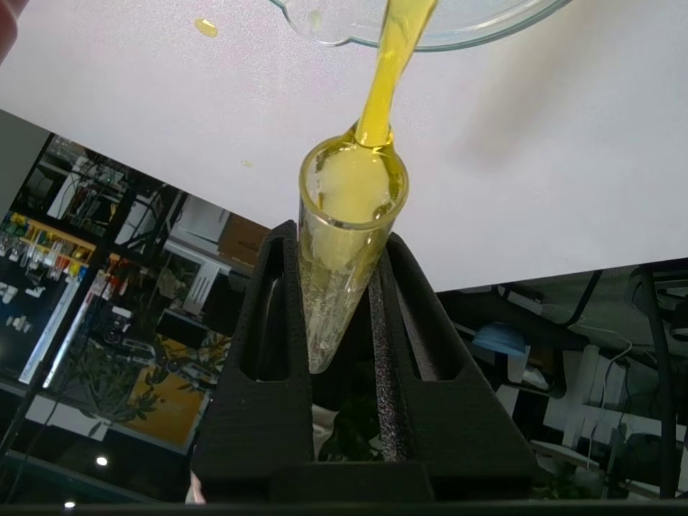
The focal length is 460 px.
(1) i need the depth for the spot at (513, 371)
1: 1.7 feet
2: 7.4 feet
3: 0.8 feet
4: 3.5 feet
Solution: 2
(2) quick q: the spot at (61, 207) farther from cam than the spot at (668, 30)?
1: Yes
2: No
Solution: 1
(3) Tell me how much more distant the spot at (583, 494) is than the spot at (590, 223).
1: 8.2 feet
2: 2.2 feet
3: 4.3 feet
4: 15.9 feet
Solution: 1
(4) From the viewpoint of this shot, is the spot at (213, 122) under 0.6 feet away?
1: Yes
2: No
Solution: 2
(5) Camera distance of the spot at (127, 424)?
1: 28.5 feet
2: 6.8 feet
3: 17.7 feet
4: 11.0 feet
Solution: 4
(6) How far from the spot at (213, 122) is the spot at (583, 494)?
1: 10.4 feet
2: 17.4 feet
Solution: 1
